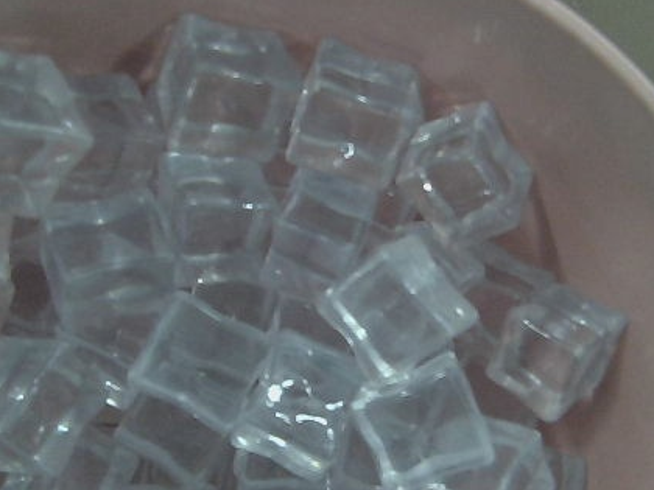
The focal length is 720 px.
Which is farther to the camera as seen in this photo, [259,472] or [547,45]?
[259,472]

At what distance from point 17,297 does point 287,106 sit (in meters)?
0.071

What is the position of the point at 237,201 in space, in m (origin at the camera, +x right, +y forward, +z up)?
(-0.020, 0.159, 0.009)

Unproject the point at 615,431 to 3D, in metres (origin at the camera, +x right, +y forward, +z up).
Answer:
(0.070, 0.172, -0.045)

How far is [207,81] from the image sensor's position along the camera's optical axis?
5.90 inches

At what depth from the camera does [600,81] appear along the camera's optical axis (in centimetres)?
13.9

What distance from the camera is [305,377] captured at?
0.157 metres

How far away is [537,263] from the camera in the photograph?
0.181 m

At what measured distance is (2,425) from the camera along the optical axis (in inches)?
5.73

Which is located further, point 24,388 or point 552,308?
point 552,308

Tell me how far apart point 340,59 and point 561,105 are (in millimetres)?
47

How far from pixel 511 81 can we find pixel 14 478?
13.4 centimetres

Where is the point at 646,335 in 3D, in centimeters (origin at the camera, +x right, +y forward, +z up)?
(7.2, 16.3, -2.0)

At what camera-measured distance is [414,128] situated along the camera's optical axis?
162 millimetres

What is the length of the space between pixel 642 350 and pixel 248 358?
3.52 inches

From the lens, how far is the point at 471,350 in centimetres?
16.8

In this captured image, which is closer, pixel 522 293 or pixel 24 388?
pixel 24 388

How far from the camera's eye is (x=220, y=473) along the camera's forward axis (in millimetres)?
167

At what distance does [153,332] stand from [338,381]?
41 millimetres

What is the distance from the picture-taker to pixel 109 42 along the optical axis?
148mm

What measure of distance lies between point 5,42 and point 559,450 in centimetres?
15.2
